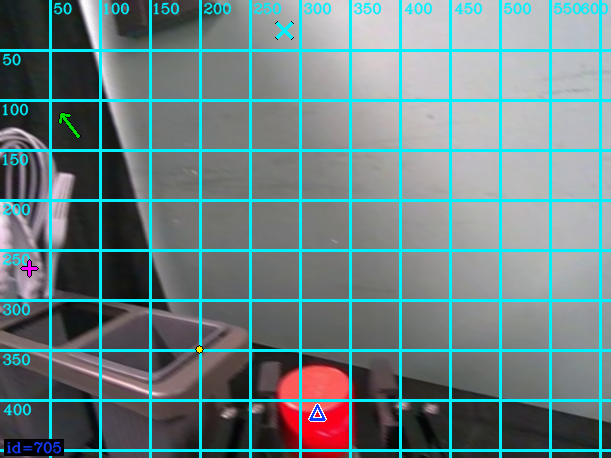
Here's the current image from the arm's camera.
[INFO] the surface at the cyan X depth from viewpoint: 68.4 centimetres
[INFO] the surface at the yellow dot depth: 18.7 centimetres
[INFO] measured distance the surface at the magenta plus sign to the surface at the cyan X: 58.4 centimetres
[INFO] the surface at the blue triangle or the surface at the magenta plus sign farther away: The surface at the magenta plus sign
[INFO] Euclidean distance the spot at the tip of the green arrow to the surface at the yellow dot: 84.6 centimetres
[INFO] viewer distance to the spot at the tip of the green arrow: 82.9 centimetres
